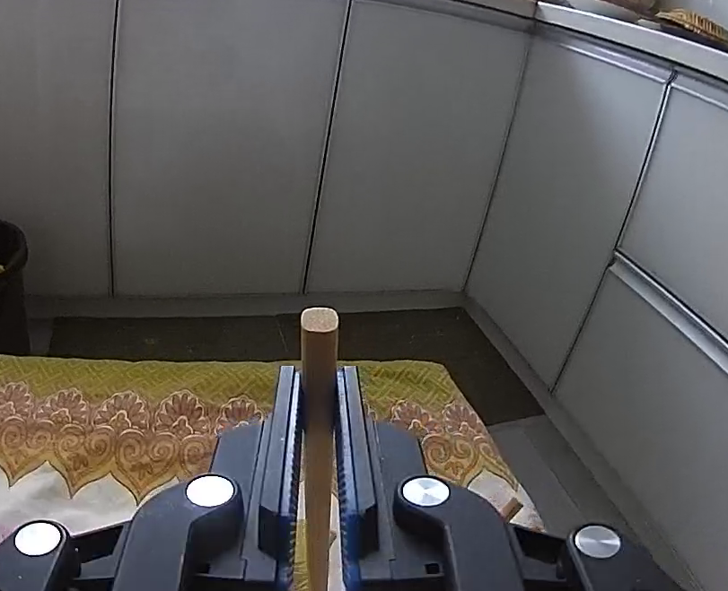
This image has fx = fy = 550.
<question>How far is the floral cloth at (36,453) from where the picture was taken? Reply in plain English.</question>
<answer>The estimated depth of the floral cloth at (36,453) from the camera is 43.1 cm.</answer>
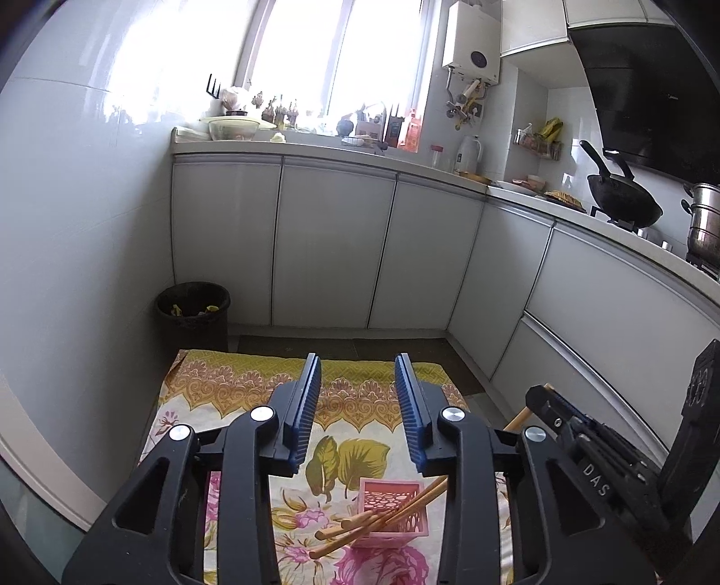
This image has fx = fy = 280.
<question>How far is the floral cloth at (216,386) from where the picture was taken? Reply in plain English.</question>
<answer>The estimated depth of the floral cloth at (216,386) from the camera is 45.2 cm.</answer>
